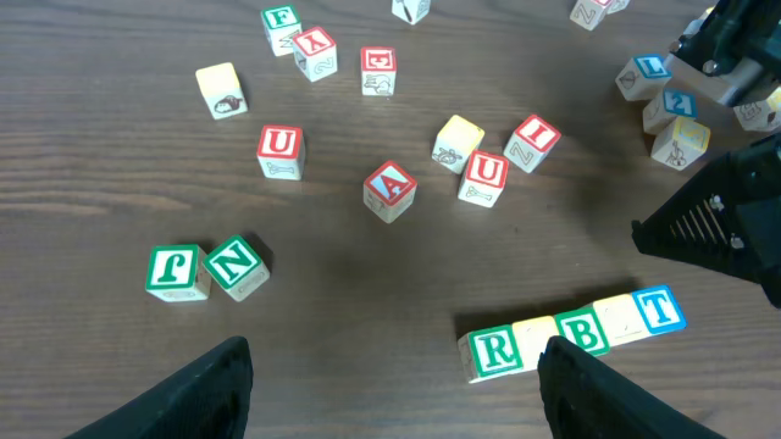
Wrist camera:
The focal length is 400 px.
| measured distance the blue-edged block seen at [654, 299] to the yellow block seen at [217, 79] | 15 in. |
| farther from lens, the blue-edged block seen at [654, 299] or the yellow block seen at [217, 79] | The yellow block. |
